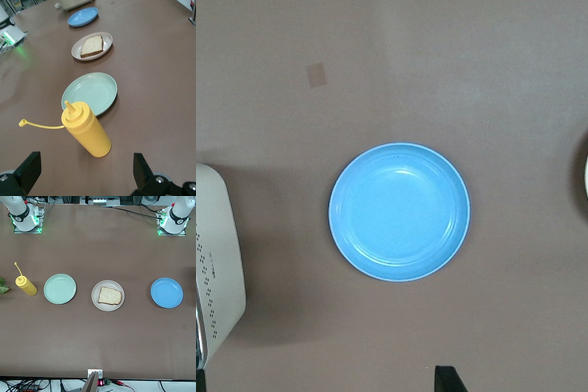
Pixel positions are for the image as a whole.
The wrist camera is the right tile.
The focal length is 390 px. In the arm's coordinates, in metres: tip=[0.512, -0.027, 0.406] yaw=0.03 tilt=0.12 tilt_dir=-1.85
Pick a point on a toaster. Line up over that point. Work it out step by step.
Toaster: at (199, 255)
Going straight down, the gripper lands at: (350, 215)
Gap right in the picture ≈ -0.166 m
Gap up in the picture ≈ -0.019 m
Picture right, in the arm's axes = (cos(yaw), sin(yaw)) = (cos(0.03), sin(0.03)) = (1.000, 0.030)
Picture up, in the arm's axes = (-sin(yaw), cos(yaw)) = (-0.030, 1.000)
Move = gap right × picture right + gap up × picture up = -0.166 × (1.000, 0.030) + (-0.019) × (-0.030, 1.000) = (-0.165, -0.024) m
Goal = tip + move = (0.512, -0.027) + (-0.165, -0.024) = (0.347, -0.051) m
Distance to move = √((-0.165)² + (-0.024)²) = 0.167 m
Lined up to begin with (within 0.02 m)? 0.167 ≥ 0.02, so no
